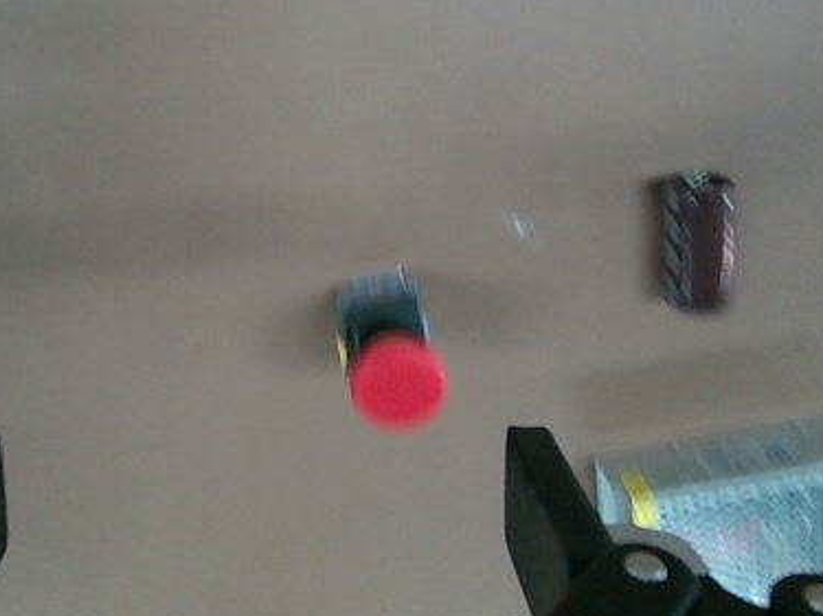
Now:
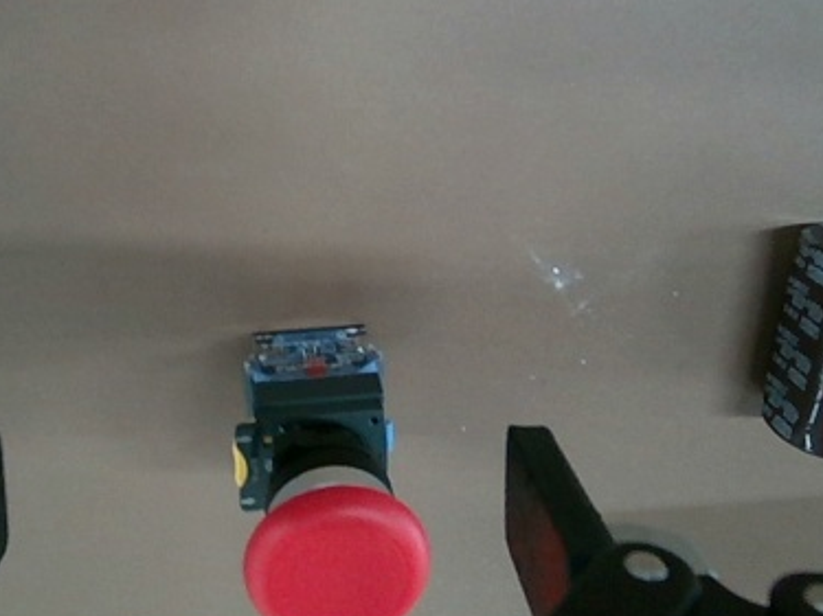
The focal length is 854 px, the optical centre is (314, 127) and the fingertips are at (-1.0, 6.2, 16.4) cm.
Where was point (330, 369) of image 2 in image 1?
[387, 297]
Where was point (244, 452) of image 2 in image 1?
[343, 341]
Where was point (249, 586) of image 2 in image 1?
[354, 400]
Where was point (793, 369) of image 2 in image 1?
[673, 265]
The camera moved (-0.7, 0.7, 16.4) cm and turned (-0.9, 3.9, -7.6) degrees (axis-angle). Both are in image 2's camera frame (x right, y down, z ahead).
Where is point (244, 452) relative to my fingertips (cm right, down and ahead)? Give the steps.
In image 1: (343, 341)
Lens distortion: small
With the camera's turn undone = (343, 341) rotated by (0.9, -3.9, 7.6) degrees = (257, 325)
Parallax in y = 325 - 452 = -127 px
Pixels from centre = 325 - 127 = 198 px
Depth = (focal length · move down - pixels from centre · move ahead) / parallax = (854 · 0.7 - 198 · 16.4) / (-127) = (597.8 - 3247.2) / (-127) = -2649.4 / (-127) = 20.9 cm
Right of the camera = (x - centre x) · depth / focal length = (244 - 314) · 20.9 / 854 = -1.7 cm
Down from the camera = (y - centre y) · depth / focal length = (452 - 127) · 20.9 / 854 = 8.0 cm
Offset = (right, down, depth) - fingertips = (-1.7, 8.0, 20.9) - (-1.0, 6.2, 16.4) = (-0.7, 1.8, 4.5) cm
Between the fingers? no
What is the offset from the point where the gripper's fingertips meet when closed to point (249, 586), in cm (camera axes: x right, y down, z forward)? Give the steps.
In image 1: (354, 400)
Lens distortion: small
With the camera's turn undone = (354, 400) rotated by (0.9, -3.9, 7.6) degrees = (261, 385)
Parallax in y = 385 - 586 = -201 px
Pixels from centre = 385 - 127 = 258 px
Depth = (focal length · move down - pixels from centre · move ahead) / parallax = (854 · 0.7 - 258 · 16.4) / (-201) = (597.8 - 4231.2) / (-201) = -3633.4 / (-201) = 18.1 cm
Right of the camera = (x - centre x) · depth / focal length = (249 - 314) · 18.1 / 854 = -1.4 cm
Down from the camera = (y - centre y) · depth / focal length = (586 - 127) · 18.1 / 854 = 9.7 cm
Offset = (right, down, depth) - fingertips = (-1.4, 9.7, 18.1) - (-1.0, 6.2, 16.4) = (-0.4, 3.5, 1.7) cm
Between the fingers? no
